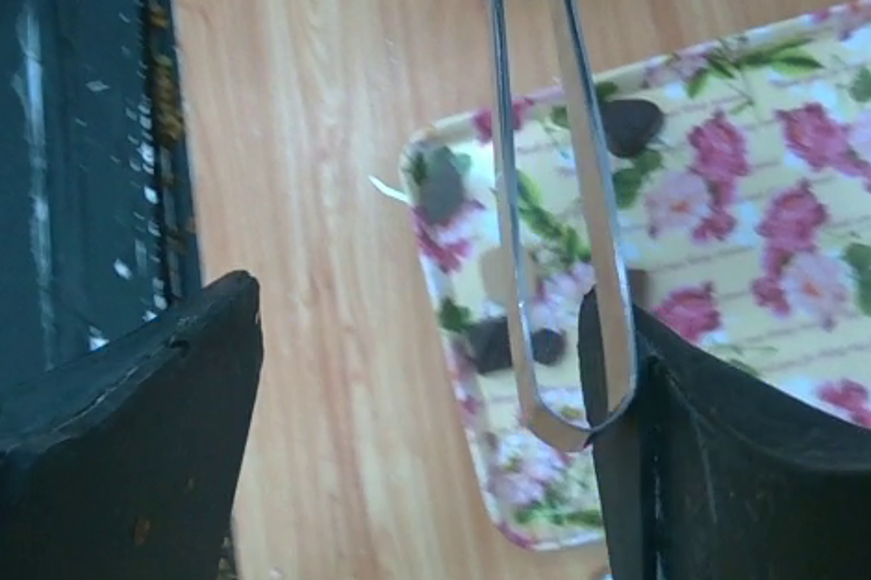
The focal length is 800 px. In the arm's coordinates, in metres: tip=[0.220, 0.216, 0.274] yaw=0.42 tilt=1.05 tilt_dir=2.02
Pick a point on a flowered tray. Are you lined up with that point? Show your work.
Flowered tray: at (853, 251)
Spot straight below the gripper: (478, 321)
Gap right in the image ≈ 0.184 m
Gap up in the image ≈ 0.032 m
Image right, in the arm's axes = (cos(yaw), sin(yaw)) = (cos(0.42), sin(0.42)) = (0.913, 0.408)
Image up, in the arm's axes = (-sin(yaw), cos(yaw)) = (-0.408, 0.913)
Move = gap right · image right + gap up · image up = 0.184 · (0.913, 0.408) + 0.032 · (-0.408, 0.913) = (0.155, 0.104) m
Target = tip + move = (0.220, 0.216) + (0.155, 0.104) = (0.375, 0.320) m
Distance to move = √(0.155² + 0.104²) = 0.187 m
Lined up (within 0.02 m)? 0.187 ≥ 0.02, so no
